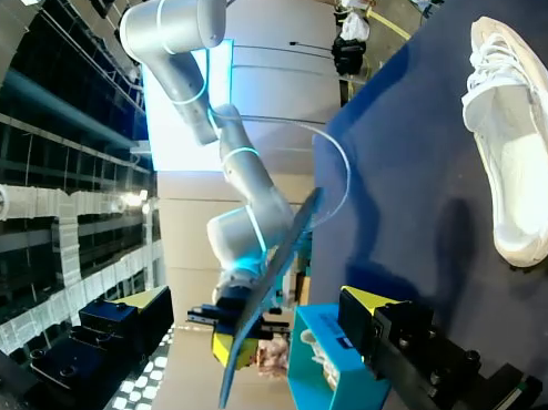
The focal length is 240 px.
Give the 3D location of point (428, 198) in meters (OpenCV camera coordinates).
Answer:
(0.276, -0.010, 0.352)

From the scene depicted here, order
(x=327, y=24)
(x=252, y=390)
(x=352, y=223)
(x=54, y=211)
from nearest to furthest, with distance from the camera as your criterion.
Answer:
1. (x=352, y=223)
2. (x=252, y=390)
3. (x=327, y=24)
4. (x=54, y=211)

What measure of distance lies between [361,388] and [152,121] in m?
1.908

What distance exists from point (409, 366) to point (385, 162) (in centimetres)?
51.7

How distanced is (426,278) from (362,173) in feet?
1.129

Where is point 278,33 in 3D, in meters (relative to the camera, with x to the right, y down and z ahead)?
(0.089, -1.804, 1.998)

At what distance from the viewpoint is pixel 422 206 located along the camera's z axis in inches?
14.53

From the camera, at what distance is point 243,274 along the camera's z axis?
0.400 meters

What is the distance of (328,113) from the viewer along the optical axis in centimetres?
218.2

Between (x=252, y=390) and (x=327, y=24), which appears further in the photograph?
(x=327, y=24)

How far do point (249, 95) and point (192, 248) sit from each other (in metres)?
1.612

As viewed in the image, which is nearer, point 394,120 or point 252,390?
point 394,120

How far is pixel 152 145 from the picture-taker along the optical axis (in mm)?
1654

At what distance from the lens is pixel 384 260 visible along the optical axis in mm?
480

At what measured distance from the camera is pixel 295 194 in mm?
2288

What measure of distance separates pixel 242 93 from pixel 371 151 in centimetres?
184.0

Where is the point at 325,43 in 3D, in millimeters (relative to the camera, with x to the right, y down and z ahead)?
(597, -1745, 2074)

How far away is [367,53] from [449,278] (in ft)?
7.205

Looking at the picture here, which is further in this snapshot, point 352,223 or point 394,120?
point 352,223

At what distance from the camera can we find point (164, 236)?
2.174m

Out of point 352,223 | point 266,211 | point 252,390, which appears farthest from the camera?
point 252,390

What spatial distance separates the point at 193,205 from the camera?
2.149m

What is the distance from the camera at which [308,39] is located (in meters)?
2.045
